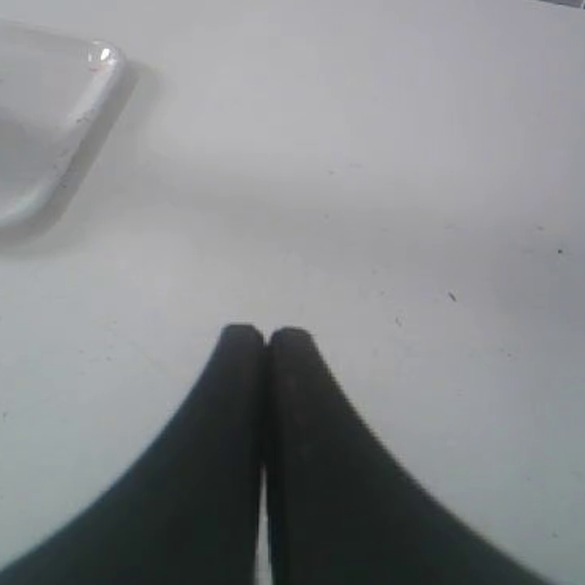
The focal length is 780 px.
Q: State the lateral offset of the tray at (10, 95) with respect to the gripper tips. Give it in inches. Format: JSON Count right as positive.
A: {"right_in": -5.7}
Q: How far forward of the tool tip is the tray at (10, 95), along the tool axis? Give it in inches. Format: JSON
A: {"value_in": 13.6}
